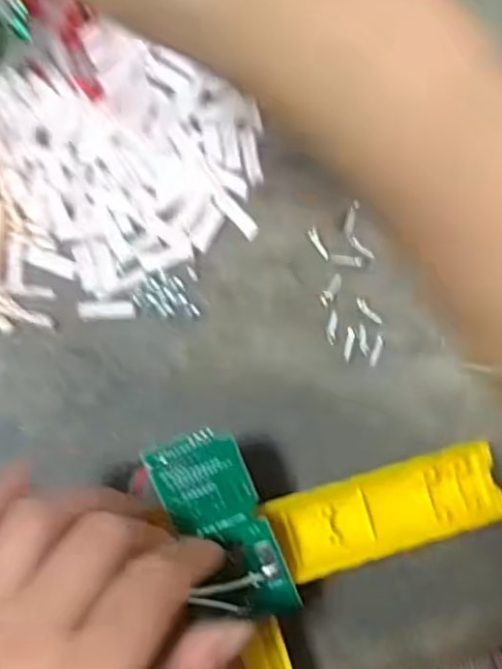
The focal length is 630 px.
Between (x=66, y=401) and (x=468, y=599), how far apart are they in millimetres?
194

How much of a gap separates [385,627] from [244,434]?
0.104 m

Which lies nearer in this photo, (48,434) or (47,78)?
(48,434)

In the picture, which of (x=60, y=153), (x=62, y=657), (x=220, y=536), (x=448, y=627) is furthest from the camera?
(x=60, y=153)

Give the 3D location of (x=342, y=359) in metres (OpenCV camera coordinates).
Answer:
(0.040, 0.013, 0.280)

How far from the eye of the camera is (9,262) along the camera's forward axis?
27.9 cm

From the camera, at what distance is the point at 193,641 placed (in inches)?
6.79

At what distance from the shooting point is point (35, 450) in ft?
0.855

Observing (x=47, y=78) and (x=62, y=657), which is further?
(x=47, y=78)

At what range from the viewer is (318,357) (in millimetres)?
280

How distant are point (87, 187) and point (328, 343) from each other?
0.398 feet

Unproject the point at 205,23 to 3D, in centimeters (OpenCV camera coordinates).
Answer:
(-1.0, -6.8, 16.6)

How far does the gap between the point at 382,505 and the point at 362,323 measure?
8.0 cm

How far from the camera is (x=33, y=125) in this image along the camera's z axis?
0.950ft

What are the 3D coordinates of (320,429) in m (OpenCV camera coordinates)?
(0.031, 0.043, 0.273)

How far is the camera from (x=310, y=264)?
29.0 cm

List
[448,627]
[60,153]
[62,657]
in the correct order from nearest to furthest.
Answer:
[62,657] < [448,627] < [60,153]

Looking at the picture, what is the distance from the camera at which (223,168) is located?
0.296 metres

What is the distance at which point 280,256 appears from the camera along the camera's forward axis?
0.953ft

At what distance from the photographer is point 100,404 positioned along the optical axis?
0.269 metres

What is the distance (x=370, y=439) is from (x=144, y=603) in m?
0.137

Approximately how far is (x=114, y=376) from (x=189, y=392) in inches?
1.28

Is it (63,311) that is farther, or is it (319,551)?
(63,311)
